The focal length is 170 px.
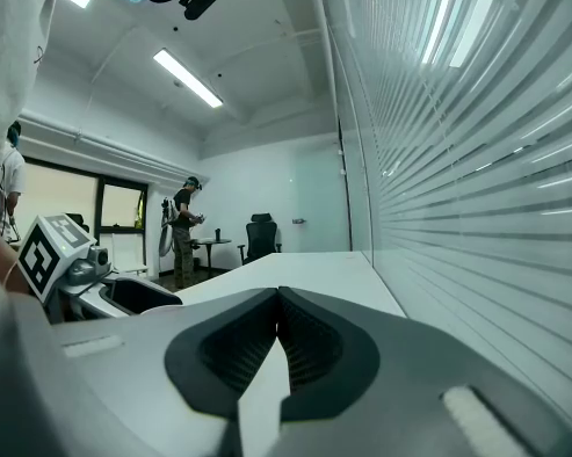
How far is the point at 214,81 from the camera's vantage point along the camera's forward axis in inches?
89.91

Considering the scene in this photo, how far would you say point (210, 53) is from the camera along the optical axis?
5.578 ft

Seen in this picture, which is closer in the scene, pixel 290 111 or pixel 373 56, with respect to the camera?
pixel 373 56

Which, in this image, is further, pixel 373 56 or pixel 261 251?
pixel 261 251

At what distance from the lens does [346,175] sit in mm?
2685

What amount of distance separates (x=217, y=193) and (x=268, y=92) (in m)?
2.327

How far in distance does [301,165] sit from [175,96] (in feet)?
9.081

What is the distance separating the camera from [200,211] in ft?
12.109

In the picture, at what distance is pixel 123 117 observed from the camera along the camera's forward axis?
1.891m

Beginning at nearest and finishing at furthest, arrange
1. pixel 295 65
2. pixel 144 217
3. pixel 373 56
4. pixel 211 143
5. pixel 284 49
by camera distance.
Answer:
pixel 373 56 → pixel 284 49 → pixel 295 65 → pixel 144 217 → pixel 211 143

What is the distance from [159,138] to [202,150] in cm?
115.7

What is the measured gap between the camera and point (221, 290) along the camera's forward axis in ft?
1.768

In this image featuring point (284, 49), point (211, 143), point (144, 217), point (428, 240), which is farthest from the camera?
point (211, 143)

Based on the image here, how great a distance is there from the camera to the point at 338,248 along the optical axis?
109.18 inches

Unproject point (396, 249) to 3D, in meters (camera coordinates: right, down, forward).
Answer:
(0.307, 0.066, 0.454)

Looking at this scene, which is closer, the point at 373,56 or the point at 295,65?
the point at 373,56

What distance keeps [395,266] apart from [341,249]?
238.2 cm

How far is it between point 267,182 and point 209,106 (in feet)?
6.797

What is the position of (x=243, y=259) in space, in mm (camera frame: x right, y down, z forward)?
(-683, 502, 2775)

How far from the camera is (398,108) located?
30.7cm

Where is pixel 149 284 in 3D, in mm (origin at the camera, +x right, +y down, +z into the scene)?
(-195, 87, 212)

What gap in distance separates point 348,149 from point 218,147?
3.259 meters

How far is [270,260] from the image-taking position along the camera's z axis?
1046mm
